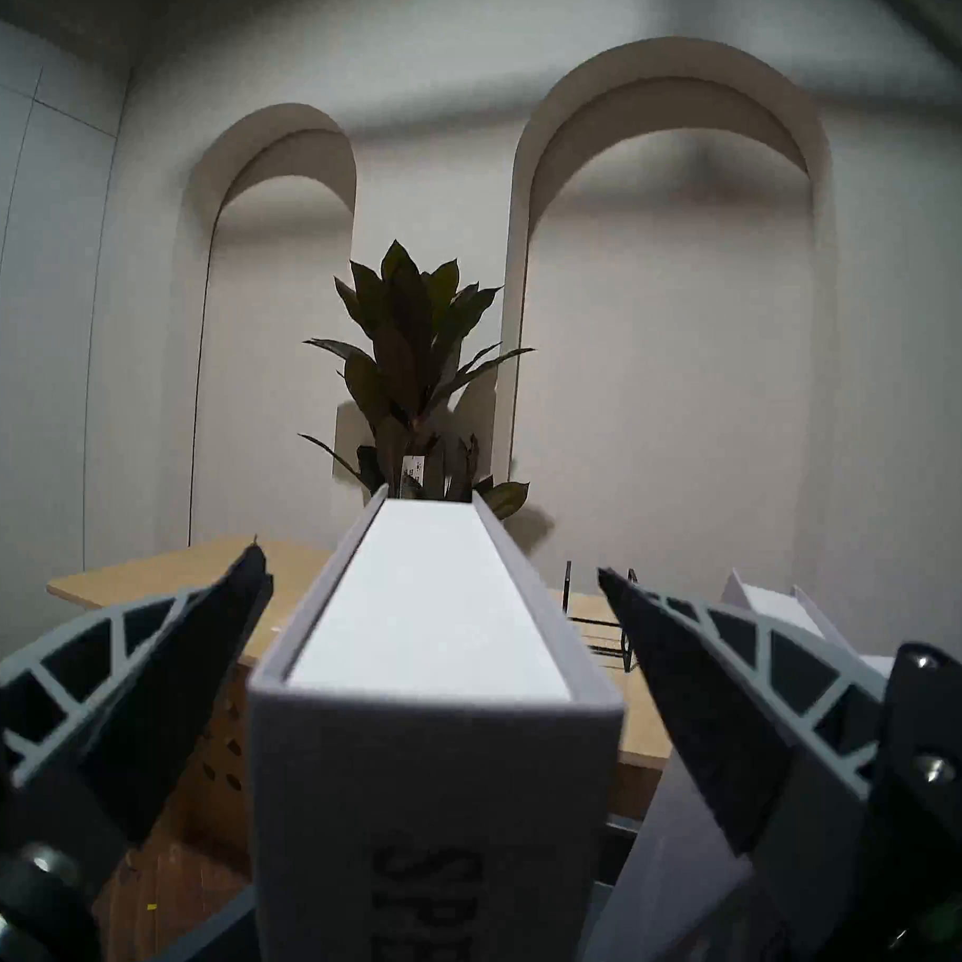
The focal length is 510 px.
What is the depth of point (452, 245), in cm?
140.4
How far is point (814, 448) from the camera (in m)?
1.174
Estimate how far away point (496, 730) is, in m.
0.065
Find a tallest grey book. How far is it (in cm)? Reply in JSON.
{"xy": [433, 757], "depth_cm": 6.5}
